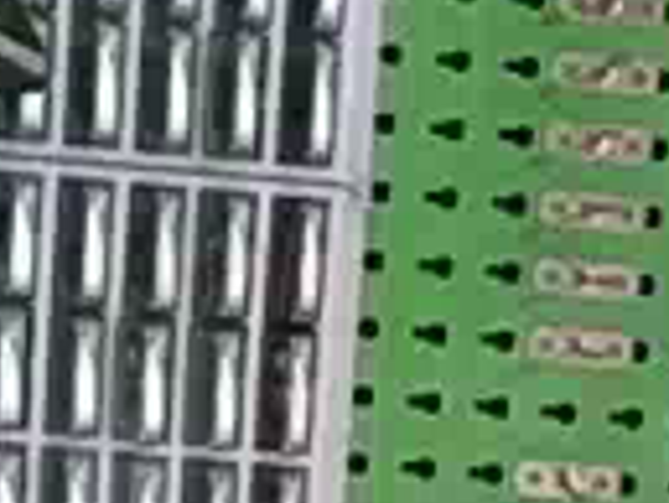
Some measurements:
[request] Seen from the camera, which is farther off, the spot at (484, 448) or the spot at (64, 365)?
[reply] The spot at (484, 448) is the farther one.
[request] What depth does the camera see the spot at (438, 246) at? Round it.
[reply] About 82 centimetres from the camera.
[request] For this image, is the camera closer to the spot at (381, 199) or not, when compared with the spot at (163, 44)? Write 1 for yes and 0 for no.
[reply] 0
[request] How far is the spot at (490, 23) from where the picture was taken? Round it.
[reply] About 82 centimetres.
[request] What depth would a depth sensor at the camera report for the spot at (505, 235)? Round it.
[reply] The depth is 82 centimetres.
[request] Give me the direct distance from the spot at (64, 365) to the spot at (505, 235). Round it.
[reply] Straight line: 32 centimetres.
